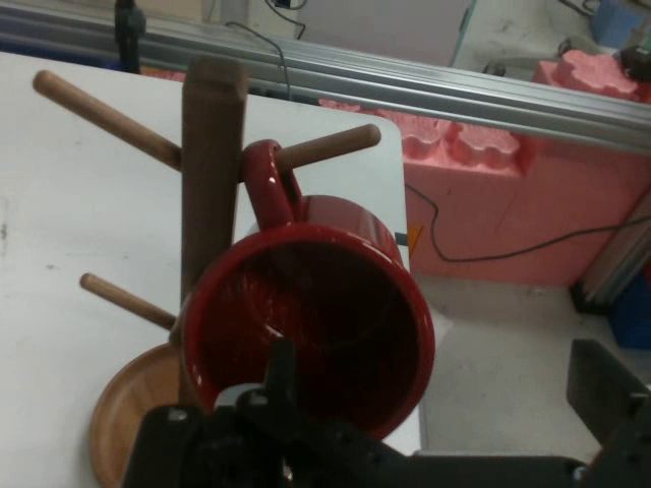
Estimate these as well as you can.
Input: Which has the larger distance to the camera, the red mug seen at (x=336, y=324) or pixel (x=468, y=290)?
Output: pixel (x=468, y=290)
Input: How far is the wooden mug tree seen at (x=213, y=151) from me, looking through this camera in cm?
Output: 23.4
Input: Tell me how far into the scene pixel (x=342, y=235) sits, measured from the camera. Use cm.
Output: 23.0
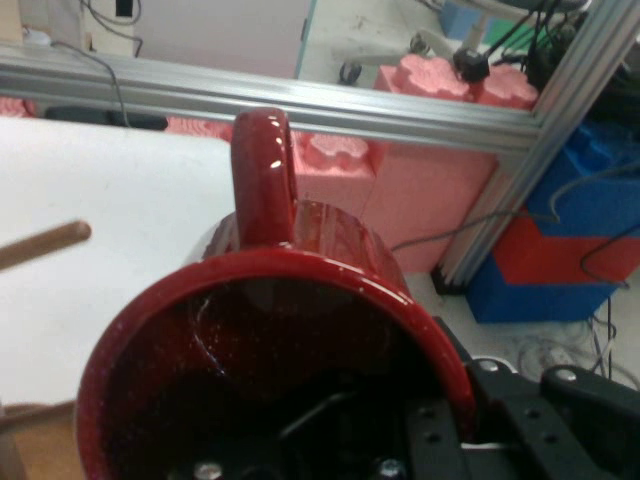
Input: Which has the larger distance to the camera, pixel (x=444, y=154) or pixel (x=60, y=160)?
Output: pixel (x=444, y=154)
Input: How far is pixel (x=184, y=94) from me, looking through this camera in cm?
Output: 92.7
Input: Tell me how far into the scene pixel (x=402, y=128) sits, measured from the camera. Use cm.
Output: 104.5
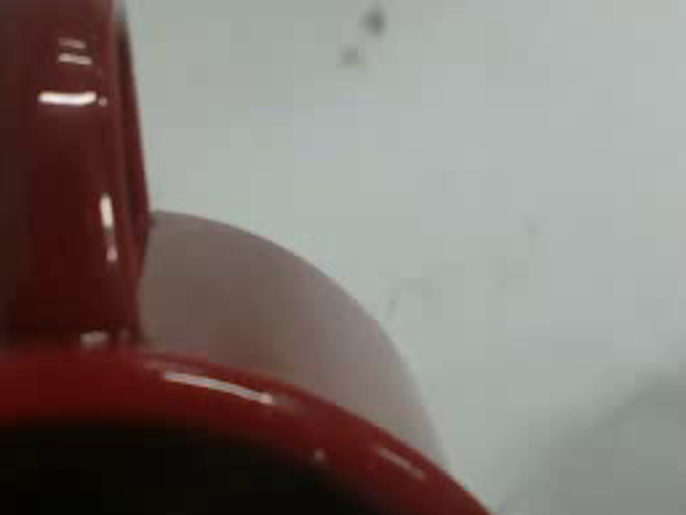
Input: How far is pixel (x=681, y=476) from me, looking through this camera in cm?
Output: 43.3
Input: Tell me how far into the scene pixel (x=668, y=201) sits, measured from the camera. Use cm.
Output: 44.1
